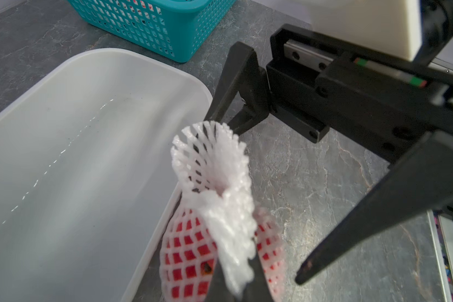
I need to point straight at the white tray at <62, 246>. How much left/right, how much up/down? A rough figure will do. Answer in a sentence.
The horizontal and vertical correction to target the white tray at <62, 246> is 160 millimeters to the left and 71 millimeters down.
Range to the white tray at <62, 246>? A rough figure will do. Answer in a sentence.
The z-distance from the camera to the white tray at <62, 246> is 172 millimeters.
